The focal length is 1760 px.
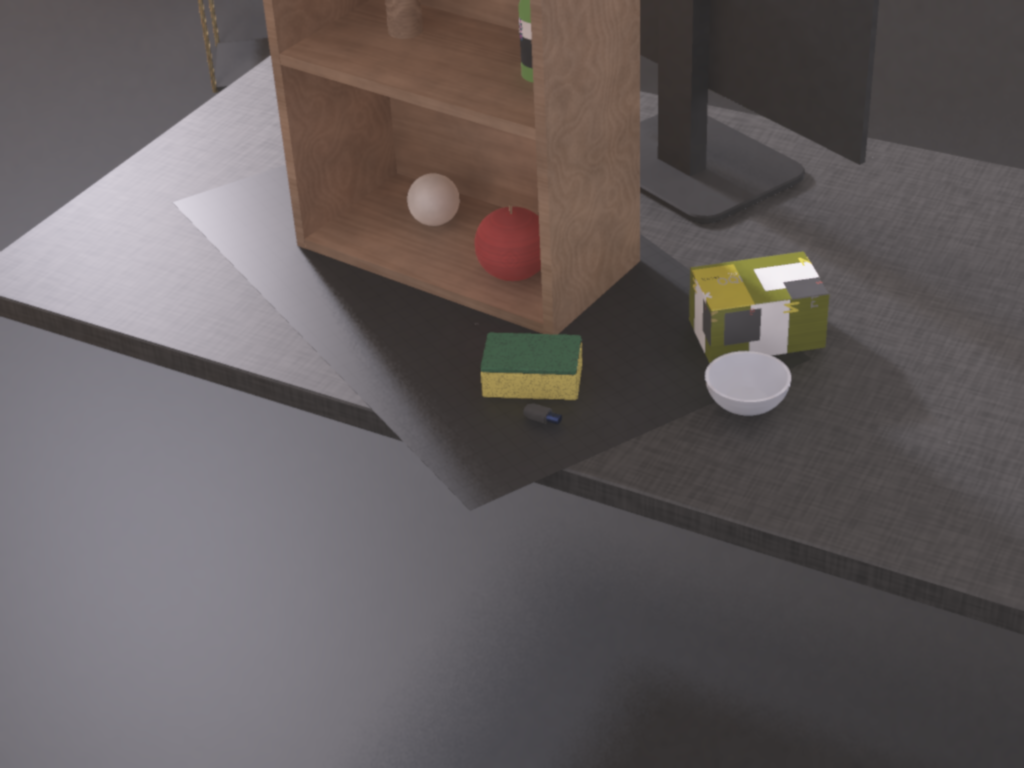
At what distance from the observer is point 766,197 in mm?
1964

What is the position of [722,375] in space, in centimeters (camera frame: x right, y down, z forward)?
(20.1, -0.8, 168.0)

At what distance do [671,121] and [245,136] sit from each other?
0.53 m

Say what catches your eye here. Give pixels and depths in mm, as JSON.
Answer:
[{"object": "ball", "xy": [433, 199], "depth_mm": 1890}, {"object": "box", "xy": [759, 306], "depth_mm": 1689}]

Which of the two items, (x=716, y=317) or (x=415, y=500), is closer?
(x=716, y=317)

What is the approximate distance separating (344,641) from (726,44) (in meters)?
0.94

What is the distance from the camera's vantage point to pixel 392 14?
1.79 meters

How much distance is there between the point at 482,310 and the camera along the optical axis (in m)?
1.81

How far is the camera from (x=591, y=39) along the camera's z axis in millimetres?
1645

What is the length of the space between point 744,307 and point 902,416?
0.18 meters

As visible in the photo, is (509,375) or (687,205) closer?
(509,375)

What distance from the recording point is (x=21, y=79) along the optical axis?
12.116 feet

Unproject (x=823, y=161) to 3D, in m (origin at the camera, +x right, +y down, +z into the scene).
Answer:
(0.360, -0.257, 2.028)

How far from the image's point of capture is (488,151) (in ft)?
6.30

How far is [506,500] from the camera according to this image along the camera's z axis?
8.314 feet

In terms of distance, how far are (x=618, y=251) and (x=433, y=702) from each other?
2.310ft

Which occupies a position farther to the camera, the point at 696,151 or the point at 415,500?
the point at 415,500

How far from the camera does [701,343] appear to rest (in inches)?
68.66
